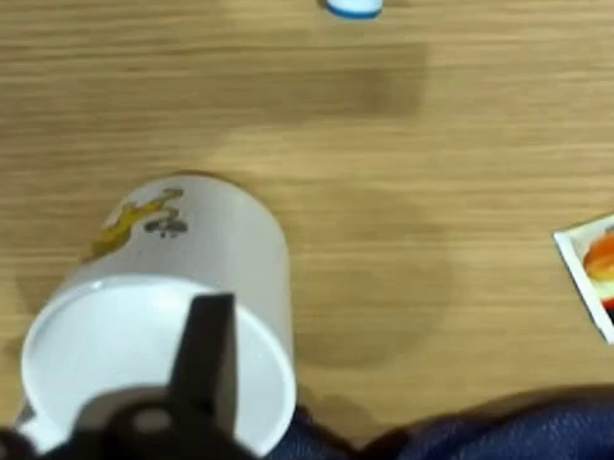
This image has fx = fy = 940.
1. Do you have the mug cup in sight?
Yes.
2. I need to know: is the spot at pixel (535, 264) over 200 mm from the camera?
Yes.
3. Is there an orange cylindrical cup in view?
No.
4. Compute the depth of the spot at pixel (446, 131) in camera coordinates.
364 mm.
